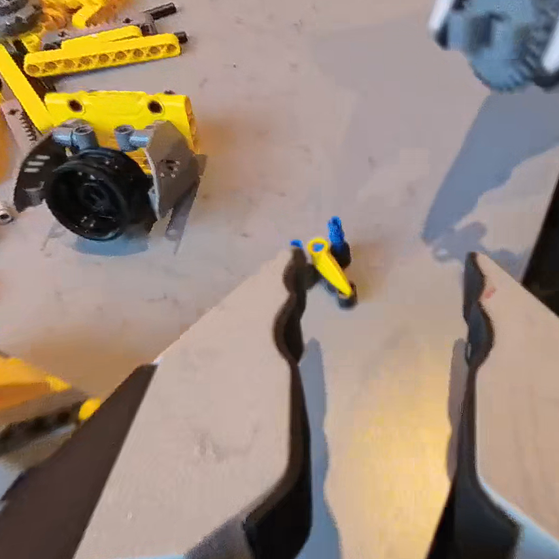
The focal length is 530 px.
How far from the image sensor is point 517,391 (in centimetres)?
8.0

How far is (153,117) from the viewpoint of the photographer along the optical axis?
228mm

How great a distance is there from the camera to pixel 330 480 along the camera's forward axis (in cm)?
16.2

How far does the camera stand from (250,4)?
30.0cm

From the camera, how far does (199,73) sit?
27.8 centimetres

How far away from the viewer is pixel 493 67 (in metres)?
0.132

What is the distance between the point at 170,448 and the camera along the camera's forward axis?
0.081m

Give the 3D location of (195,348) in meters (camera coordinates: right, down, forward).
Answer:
(-0.014, 0.013, 0.101)

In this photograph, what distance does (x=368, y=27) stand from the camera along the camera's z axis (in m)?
0.274

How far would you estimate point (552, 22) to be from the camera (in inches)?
4.60
